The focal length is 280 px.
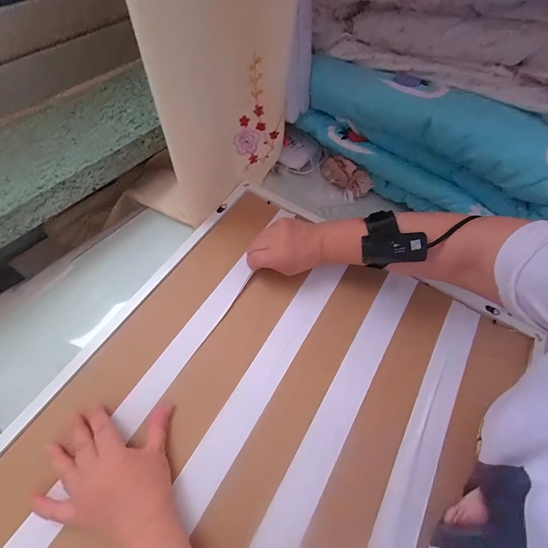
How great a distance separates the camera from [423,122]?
1.364 ft

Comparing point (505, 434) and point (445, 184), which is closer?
point (505, 434)

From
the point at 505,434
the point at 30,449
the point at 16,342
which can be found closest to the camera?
the point at 505,434

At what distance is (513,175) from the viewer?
0.371 meters

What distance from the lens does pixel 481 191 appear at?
40.5 centimetres

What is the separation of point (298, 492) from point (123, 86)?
2.096 feet

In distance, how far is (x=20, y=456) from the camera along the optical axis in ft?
1.197

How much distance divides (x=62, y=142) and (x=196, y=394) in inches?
15.46

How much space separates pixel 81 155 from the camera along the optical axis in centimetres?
38.5

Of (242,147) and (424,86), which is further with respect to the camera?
(242,147)

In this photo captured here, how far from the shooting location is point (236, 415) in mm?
357

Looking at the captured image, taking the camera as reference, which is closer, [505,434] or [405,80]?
[505,434]

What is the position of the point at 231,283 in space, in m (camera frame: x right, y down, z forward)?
(-0.062, 0.014, 0.412)

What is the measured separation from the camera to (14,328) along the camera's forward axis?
0.418 m

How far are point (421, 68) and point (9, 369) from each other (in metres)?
0.743

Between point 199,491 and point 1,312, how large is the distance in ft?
1.226

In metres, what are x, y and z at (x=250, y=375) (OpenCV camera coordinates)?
(-0.032, 0.137, 0.380)

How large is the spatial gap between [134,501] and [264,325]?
9.12 inches

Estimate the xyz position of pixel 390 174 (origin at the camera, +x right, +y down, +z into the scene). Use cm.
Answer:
(20.3, -17.4, 49.2)

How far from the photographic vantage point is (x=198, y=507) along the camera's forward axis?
28.6 cm

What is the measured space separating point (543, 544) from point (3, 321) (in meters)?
0.613

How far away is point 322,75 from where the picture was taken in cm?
47.5

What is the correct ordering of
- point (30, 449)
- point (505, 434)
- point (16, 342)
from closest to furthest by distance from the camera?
point (505, 434)
point (30, 449)
point (16, 342)
